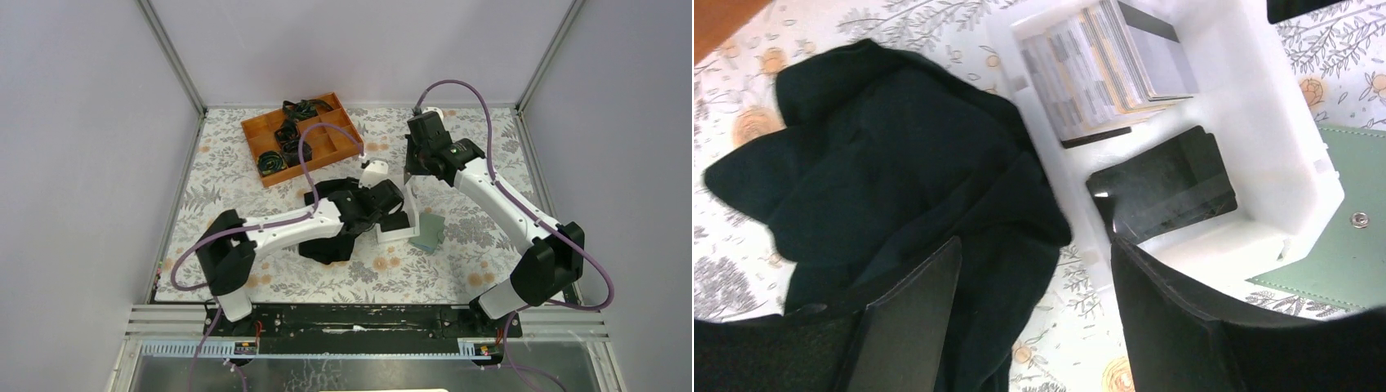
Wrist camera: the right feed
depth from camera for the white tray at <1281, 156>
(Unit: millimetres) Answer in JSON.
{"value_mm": 177}
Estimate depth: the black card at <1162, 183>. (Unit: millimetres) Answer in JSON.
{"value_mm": 237}
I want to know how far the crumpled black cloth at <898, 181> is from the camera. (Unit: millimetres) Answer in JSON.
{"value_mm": 176}
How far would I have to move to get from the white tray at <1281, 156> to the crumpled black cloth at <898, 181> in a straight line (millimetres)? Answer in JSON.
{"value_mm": 195}
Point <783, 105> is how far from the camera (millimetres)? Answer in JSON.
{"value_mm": 215}
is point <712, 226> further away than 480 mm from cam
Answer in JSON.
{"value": false}
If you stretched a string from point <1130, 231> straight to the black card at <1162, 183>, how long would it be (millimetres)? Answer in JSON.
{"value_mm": 38}
